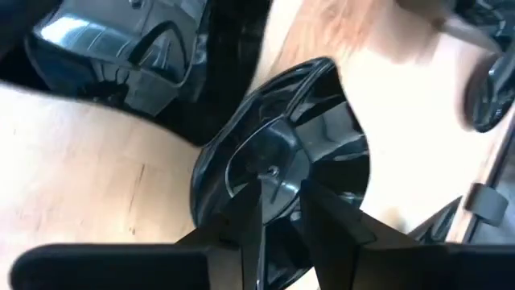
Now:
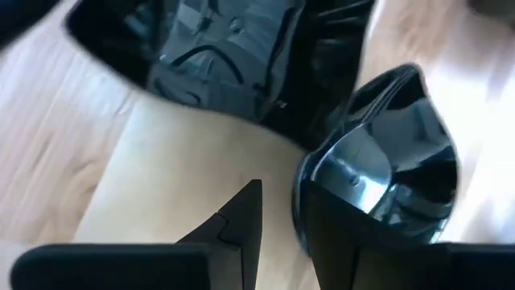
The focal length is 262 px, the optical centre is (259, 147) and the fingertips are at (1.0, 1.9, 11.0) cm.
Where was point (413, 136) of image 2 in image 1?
[320, 132]
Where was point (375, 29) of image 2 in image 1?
[297, 16]
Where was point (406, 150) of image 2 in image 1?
[315, 142]
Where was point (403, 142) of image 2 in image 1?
[313, 137]
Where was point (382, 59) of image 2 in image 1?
[304, 46]
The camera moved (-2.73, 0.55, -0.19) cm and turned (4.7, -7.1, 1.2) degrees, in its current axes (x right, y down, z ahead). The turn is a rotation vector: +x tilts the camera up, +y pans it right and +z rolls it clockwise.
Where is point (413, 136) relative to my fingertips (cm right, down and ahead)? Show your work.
In image 1: (320, 132)
Lens distortion: small
Corrected for the turn = (320, 132) rotated by (-4.7, 7.1, -1.2) degrees = (355, 152)
Shift in x = 355 - 413 = -58 px
Pixels from centre = 355 - 259 = 96 px
Depth = (focal length * move right - pixels from centre * move ahead) / shift = (262 * (-2.73) - 96 * (-0.19)) / (-58) = (-715.26 - (-18.24)) / (-58) = -697.02 / (-58) = 12.0 cm
Right of the camera = (x - centre x) * depth / focal length = (413 - 259) * 12.0 / 262 = 7.1 cm
Down from the camera = (y - centre y) * depth / focal length = (136 - 147) * 12.0 / 262 = -0.5 cm
From the fingertips = (right, down, depth) - fingertips = (7.1, -0.5, 12.0) - (1.0, 1.9, 11.0) = (6.1, -2.4, 1.0) cm
Would closing now pinch that exact spot? no
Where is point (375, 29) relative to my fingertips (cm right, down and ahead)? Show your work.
In image 1: (297, 16)
Lens distortion: small
Corrected for the turn = (297, 16) rotated by (-4.7, 7.1, -1.2) degrees = (326, 38)
Shift in x = 326 - 375 = -49 px
Pixels from centre = 326 - 259 = 67 px
Depth = (focal length * move right - pixels from centre * move ahead) / shift = (262 * (-2.73) - 67 * (-0.19)) / (-49) = (-715.26 - (-12.73)) / (-49) = -702.53 / (-49) = 14.3 cm
Right of the camera = (x - centre x) * depth / focal length = (375 - 259) * 14.3 / 262 = 6.3 cm
Down from the camera = (y - centre y) * depth / focal length = (29 - 147) * 14.3 / 262 = -6.4 cm
From the fingertips = (right, down, depth) - fingertips = (6.3, -6.4, 14.3) - (1.0, 1.9, 11.0) = (5.3, -8.3, 3.3) cm
Would closing now pinch that exact spot? no
